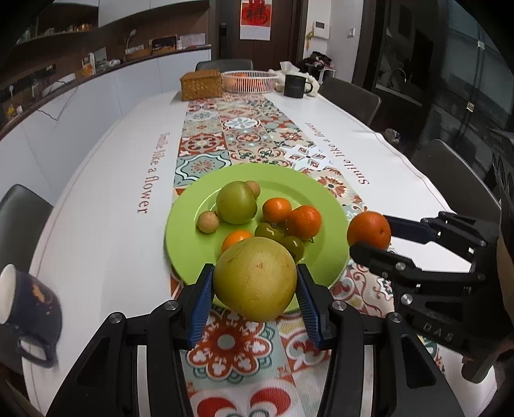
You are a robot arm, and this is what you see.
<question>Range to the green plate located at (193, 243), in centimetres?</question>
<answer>20.8 centimetres</answer>
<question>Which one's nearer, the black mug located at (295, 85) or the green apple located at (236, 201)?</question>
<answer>the green apple</answer>
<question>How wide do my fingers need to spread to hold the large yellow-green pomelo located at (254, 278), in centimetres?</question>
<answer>4.4 centimetres</answer>
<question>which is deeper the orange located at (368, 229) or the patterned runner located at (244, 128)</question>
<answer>the patterned runner</answer>
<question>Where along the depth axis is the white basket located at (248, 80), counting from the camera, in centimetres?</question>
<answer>63.7 centimetres</answer>
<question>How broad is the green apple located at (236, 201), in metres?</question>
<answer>0.047 metres</answer>
